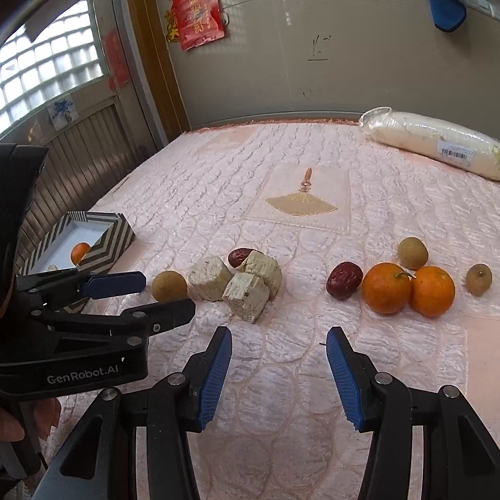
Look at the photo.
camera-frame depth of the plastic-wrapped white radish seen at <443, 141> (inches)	9.4
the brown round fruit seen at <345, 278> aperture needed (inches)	0.8
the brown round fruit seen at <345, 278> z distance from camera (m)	0.153
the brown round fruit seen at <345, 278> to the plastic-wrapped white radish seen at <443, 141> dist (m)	0.291
